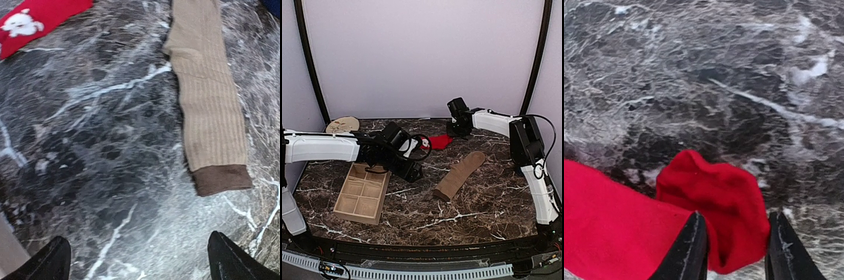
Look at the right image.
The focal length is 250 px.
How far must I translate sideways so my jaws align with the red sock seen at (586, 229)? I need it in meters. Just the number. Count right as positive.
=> -0.088
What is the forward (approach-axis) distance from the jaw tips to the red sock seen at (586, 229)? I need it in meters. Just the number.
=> 0.015
